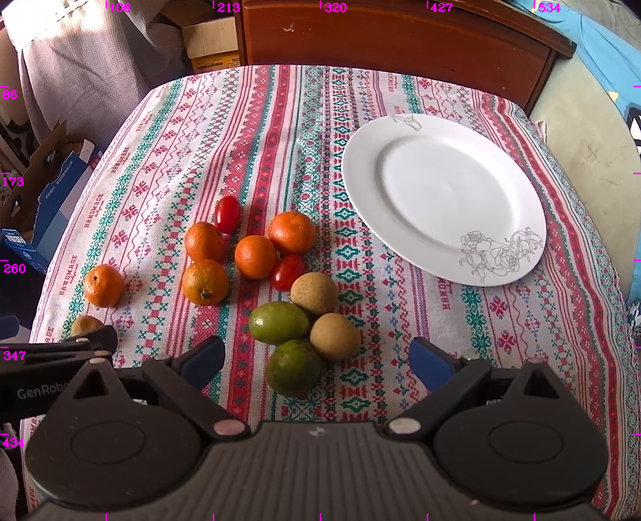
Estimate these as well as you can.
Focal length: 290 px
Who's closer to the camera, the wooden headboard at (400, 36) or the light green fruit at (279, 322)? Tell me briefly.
The light green fruit is in front.
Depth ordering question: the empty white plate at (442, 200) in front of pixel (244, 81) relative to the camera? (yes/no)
yes
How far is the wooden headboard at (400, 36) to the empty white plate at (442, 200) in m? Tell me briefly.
Looks like 0.243 m.
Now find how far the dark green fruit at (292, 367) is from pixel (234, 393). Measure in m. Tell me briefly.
Estimated: 0.047 m.
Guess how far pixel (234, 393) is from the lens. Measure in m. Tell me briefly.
It's 0.166 m away.
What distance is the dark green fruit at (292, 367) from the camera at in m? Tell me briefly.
The camera is 0.151 m from the dark green fruit at (292, 367).
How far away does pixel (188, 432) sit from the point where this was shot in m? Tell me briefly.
Close to 0.051 m.
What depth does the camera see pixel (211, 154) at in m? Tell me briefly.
Roughly 0.257 m from the viewpoint.
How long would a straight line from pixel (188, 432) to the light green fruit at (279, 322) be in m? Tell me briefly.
I'd say 0.117 m.
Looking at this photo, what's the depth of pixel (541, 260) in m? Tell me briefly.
0.219 m, roughly.
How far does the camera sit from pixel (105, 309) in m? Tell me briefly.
I'd estimate 0.188 m.
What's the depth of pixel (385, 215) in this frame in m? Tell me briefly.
Roughly 0.221 m from the viewpoint.
